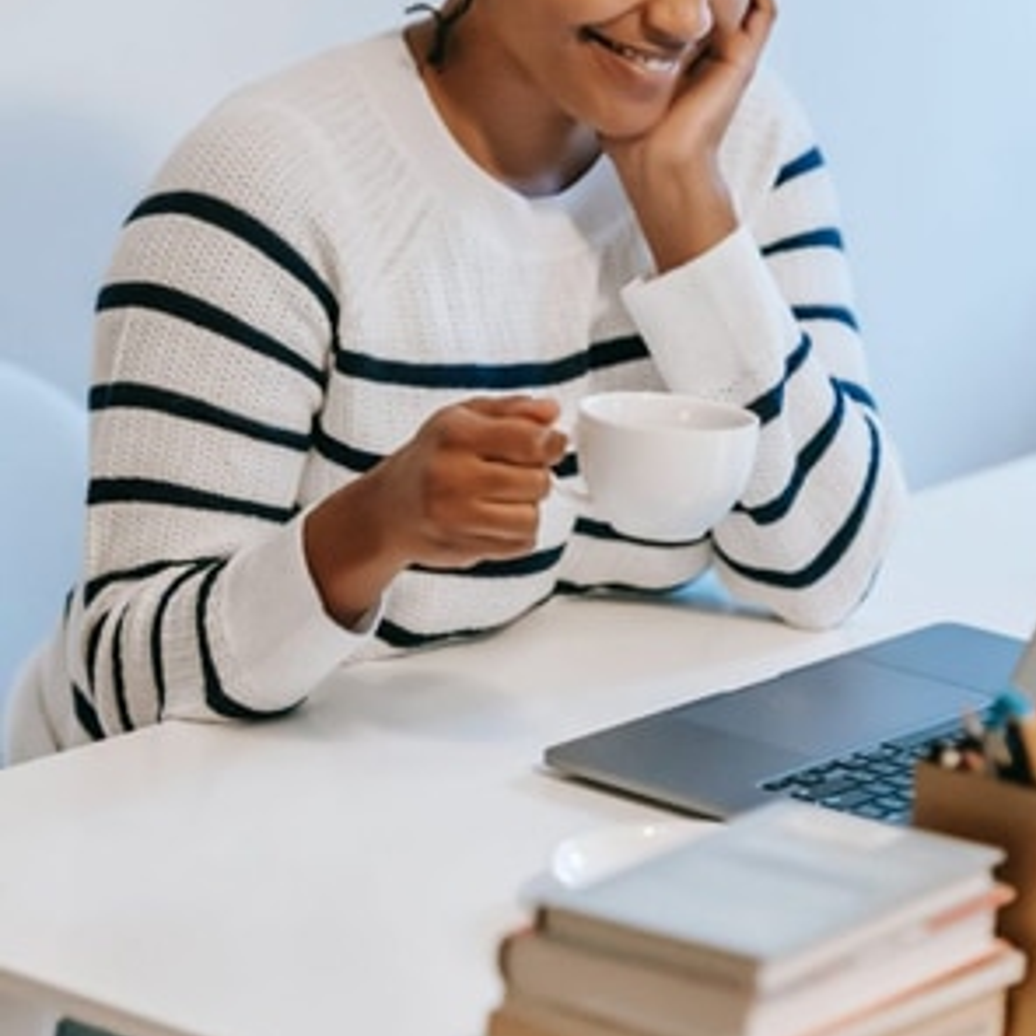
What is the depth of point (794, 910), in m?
1.738
